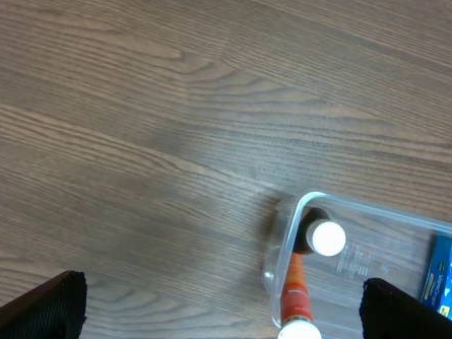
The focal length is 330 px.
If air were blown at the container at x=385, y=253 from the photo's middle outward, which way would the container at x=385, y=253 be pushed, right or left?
right
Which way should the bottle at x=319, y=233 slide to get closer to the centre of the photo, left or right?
left
